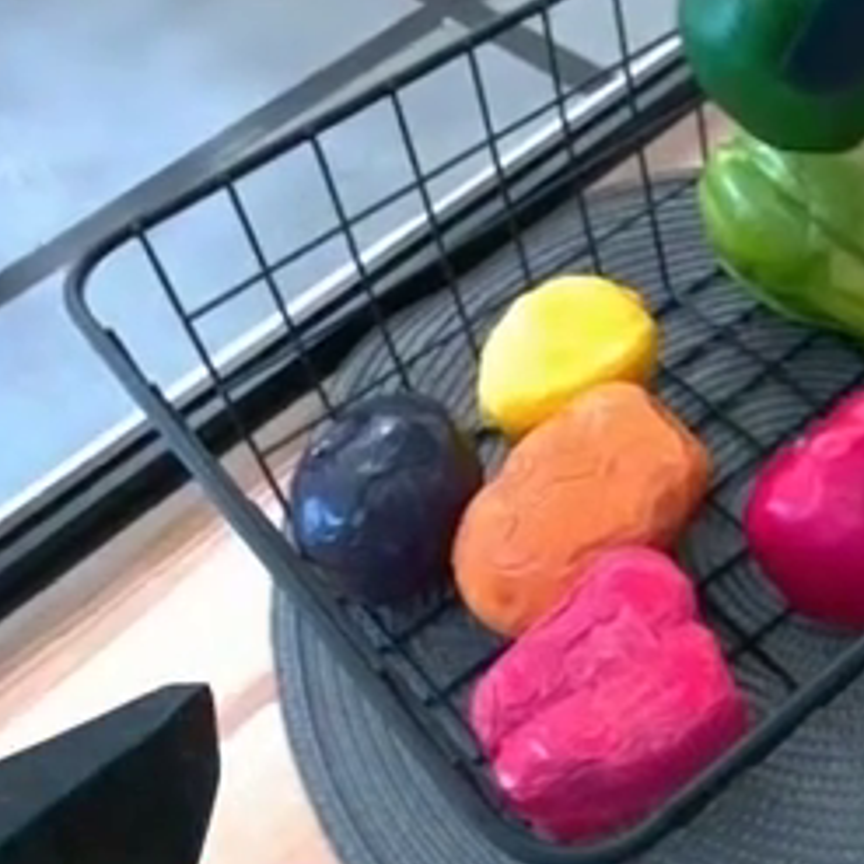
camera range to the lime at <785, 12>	24.7 cm
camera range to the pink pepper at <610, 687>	29.2 cm
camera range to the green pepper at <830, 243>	37.5 cm
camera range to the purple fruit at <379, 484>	33.6 cm
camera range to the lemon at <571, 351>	37.1 cm
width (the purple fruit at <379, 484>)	5.2 cm
